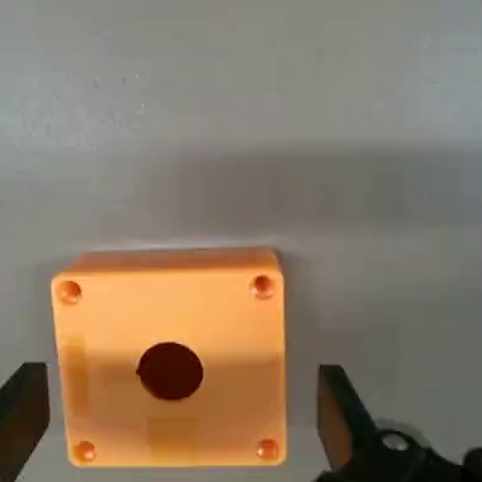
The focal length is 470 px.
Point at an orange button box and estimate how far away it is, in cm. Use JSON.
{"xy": [170, 353], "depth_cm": 16.2}
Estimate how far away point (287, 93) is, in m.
0.175
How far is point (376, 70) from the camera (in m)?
0.173
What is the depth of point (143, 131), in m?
0.178
